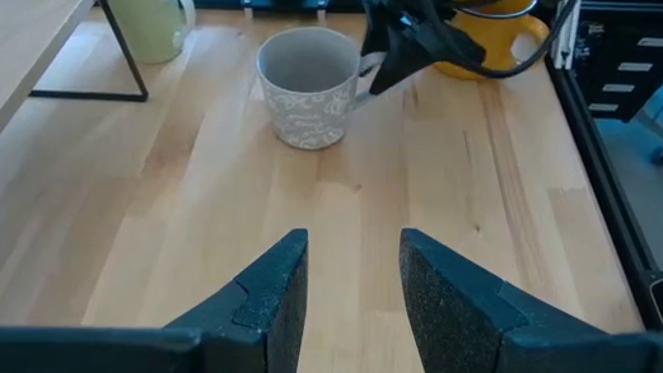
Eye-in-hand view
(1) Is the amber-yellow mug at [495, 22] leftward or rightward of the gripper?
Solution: right
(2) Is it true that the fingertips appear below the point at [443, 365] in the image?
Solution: no
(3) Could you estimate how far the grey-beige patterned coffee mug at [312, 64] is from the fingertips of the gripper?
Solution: 38.2 centimetres
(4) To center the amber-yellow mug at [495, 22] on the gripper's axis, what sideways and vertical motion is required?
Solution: 19.0 centimetres to the right, then 5.7 centimetres up
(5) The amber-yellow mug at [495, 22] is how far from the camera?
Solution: 45.5 centimetres
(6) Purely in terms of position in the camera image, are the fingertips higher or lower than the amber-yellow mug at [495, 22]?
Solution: lower
